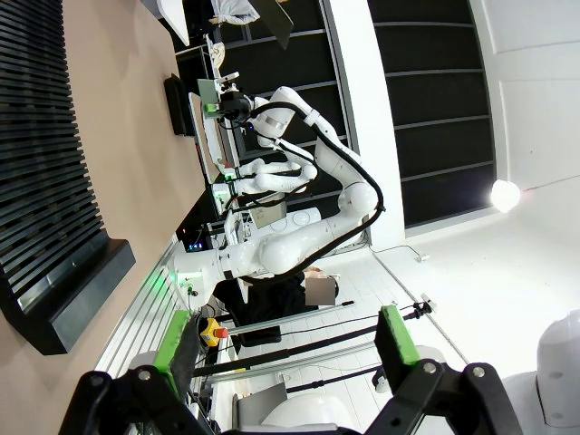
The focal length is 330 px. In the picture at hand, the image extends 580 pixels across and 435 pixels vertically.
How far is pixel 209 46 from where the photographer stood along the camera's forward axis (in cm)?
390.6

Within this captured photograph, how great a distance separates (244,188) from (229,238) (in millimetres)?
364

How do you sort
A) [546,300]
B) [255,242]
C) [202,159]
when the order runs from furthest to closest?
[546,300] > [202,159] > [255,242]

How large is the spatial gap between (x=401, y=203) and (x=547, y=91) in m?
3.165

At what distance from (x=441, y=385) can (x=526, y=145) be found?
6.172 metres

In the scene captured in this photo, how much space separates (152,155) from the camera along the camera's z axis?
627 mm

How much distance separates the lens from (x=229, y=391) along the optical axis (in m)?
1.091

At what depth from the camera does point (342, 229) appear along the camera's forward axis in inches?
40.97

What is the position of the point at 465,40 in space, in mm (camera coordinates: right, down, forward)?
(3189, -3307, 4721)

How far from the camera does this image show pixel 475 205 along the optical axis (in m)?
5.760

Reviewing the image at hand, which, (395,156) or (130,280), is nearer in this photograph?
(130,280)

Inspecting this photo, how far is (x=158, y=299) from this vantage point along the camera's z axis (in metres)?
0.833

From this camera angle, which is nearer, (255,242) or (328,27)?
(255,242)

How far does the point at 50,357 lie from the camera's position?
8.20 inches

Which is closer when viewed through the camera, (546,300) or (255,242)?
(255,242)

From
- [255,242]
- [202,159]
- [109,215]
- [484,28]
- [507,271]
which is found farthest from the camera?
[484,28]

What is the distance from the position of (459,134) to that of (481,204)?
4.996ft

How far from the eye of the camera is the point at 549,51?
10.561ft

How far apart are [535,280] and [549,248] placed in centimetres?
95.7

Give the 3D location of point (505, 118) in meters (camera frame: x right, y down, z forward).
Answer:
(3.928, -1.899, 4.880)

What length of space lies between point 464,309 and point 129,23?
163.23 inches

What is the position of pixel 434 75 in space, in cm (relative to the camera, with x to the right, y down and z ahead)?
(249.0, -252.3, 488.8)

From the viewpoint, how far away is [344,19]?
425.9 cm
